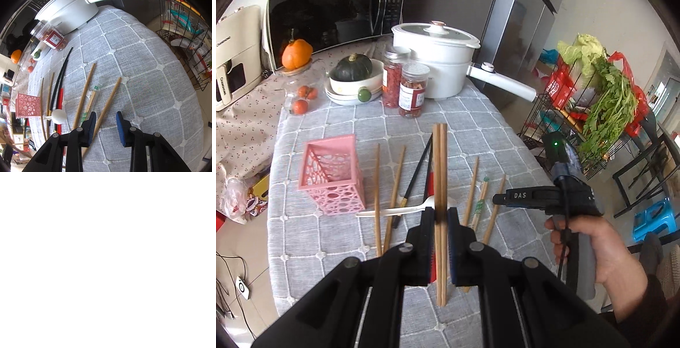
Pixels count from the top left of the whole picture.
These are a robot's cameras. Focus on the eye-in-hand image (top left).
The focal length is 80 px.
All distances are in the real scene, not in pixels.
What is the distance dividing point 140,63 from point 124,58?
0.032 metres

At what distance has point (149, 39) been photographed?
0.422 ft

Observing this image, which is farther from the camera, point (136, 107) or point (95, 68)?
point (95, 68)

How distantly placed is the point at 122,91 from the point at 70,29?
11.55 inches

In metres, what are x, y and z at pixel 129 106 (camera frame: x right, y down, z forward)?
(0.036, 0.021, 0.125)

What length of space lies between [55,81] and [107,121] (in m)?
0.190

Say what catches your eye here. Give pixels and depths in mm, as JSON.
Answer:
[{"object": "wooden chopstick", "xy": [111, 96], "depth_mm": 137}]

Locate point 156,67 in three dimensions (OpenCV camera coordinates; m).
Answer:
(0.086, -0.044, 0.118)

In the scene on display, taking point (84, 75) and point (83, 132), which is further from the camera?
point (84, 75)

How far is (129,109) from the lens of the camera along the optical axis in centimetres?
12.4

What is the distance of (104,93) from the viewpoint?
0.145 m

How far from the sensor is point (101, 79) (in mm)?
152

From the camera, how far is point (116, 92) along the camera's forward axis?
13.7 centimetres

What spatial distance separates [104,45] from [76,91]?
12.3cm

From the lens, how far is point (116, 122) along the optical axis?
5.00 inches

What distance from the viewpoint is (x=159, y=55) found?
118mm

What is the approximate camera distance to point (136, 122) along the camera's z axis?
0.114 meters

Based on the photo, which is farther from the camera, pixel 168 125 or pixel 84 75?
pixel 84 75
